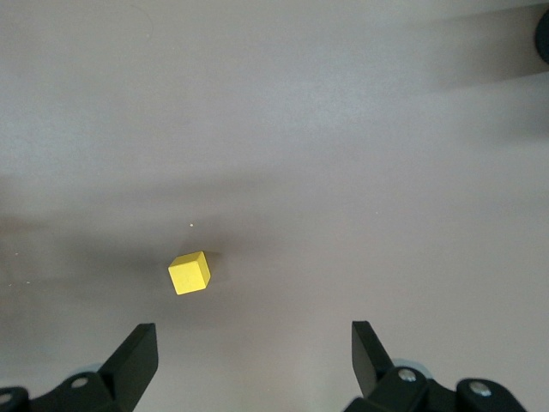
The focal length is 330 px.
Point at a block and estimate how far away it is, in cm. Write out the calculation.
Location: (189, 272)
Edge pixels: (170, 278), (209, 268)
Apparent size = √((209 − 170)² + (278 − 268)²) = 40 px
True size ≈ 6.2 cm
Distance = focal length × true size / apparent size = 330 × 6.2 / 40 = 51.1 cm
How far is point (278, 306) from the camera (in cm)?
58.6
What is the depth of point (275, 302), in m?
0.584
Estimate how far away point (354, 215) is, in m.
0.550
